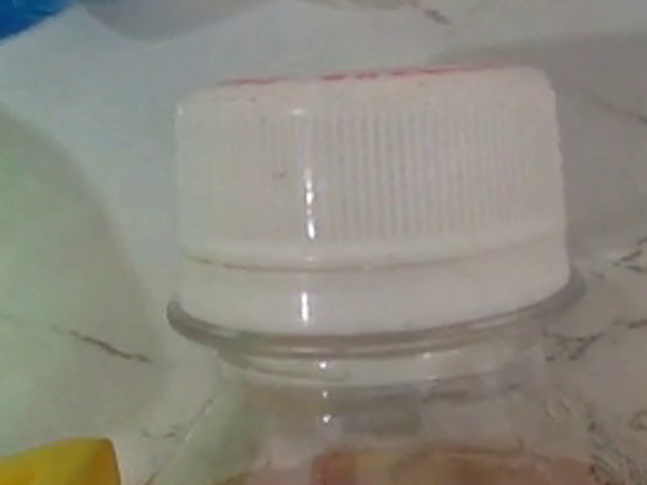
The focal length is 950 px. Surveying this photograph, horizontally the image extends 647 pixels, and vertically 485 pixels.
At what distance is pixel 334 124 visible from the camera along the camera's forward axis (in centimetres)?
7.6

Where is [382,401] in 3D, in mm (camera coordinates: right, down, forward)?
(5, 13, 80)

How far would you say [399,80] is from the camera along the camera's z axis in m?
0.077

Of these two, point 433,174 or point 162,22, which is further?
point 162,22

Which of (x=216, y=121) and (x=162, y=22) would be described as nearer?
(x=216, y=121)

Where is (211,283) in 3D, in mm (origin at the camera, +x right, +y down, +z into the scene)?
(-9, 3, 82)

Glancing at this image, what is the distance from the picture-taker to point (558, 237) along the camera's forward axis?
0.280ft

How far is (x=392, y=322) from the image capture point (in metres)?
0.079

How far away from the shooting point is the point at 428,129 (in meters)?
0.077

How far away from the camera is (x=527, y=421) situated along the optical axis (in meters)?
0.081

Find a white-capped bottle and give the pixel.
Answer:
[365, 189]

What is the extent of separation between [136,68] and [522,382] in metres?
0.057

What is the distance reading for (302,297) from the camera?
3.10 inches

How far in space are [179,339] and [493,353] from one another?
0.045m

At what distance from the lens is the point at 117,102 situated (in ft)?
0.362

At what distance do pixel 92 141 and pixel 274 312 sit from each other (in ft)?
0.141

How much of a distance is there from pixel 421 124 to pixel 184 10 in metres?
0.042
